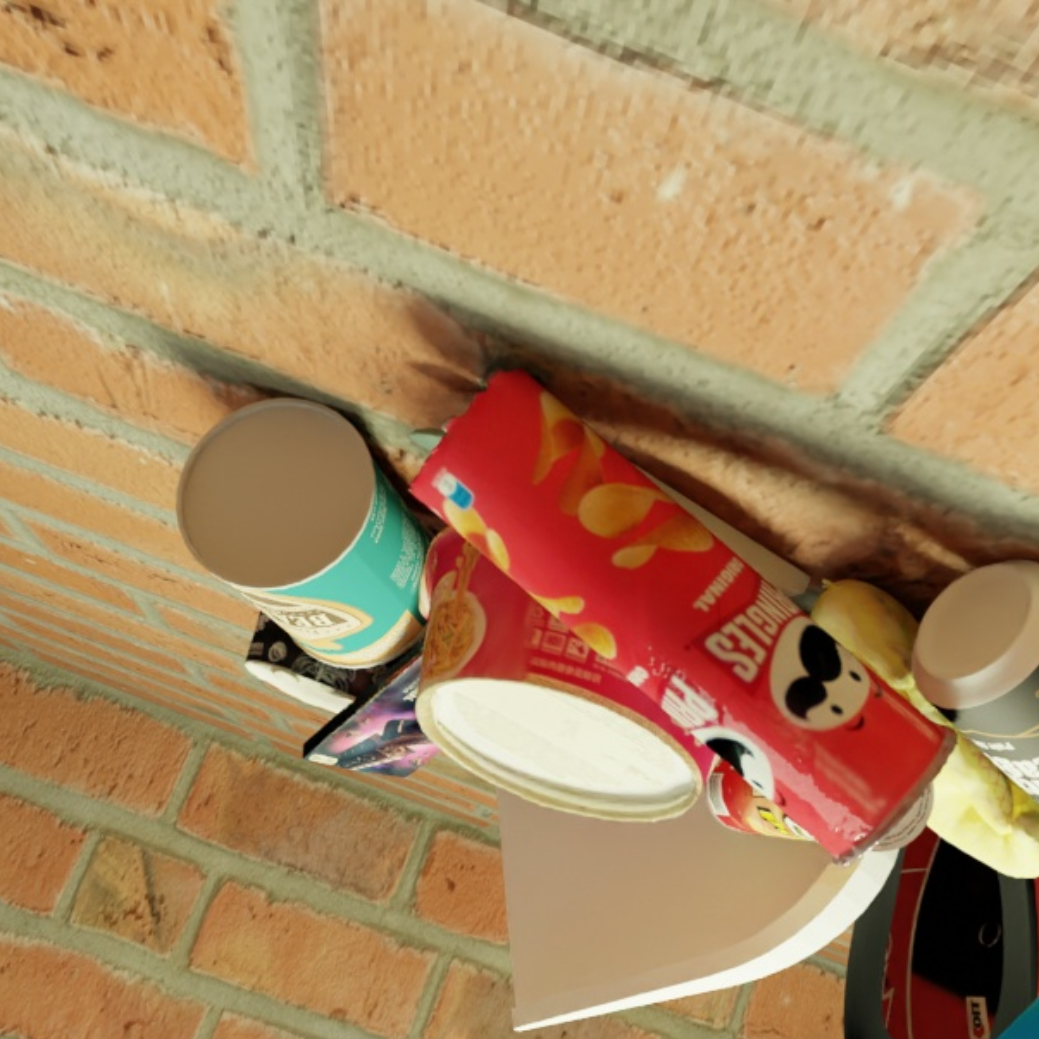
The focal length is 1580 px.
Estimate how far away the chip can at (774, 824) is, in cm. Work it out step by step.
Edges: (704, 791), (929, 820)
Real size across the line of sight ≈ 11.2 cm
Size in pixels = √((929 - 704)² + (820 - 791)²) = 227 px
Depth = focal length × real size / size in pixels = 1580 × 11.2 / 227 = 78.0 cm
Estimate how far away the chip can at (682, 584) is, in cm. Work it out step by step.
Edges: (451, 418), (920, 826)
Real size across the line of sight ≈ 25.0 cm
Size in pixels = √((920 - 451)² + (826 - 418)²) = 622 px
Depth = focal length × real size / size in pixels = 1580 × 25.0 / 622 = 63.5 cm
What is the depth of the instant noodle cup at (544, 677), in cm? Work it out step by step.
Edges: (426, 569), (700, 801)
Real size across the line of sight ≈ 16.9 cm
Size in pixels = √((700 - 426)² + (801 - 569)²) = 359 px
Depth = focal length × real size / size in pixels = 1580 × 16.9 / 359 = 74.4 cm
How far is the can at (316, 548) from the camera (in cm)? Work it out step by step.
Edges: (195, 445), (420, 634)
Real size across the line of sight ≈ 15.5 cm
Size in pixels = √((420 - 195)² + (634 - 445)²) = 294 px
Depth = focal length × real size / size in pixels = 1580 × 15.5 / 294 = 83.3 cm
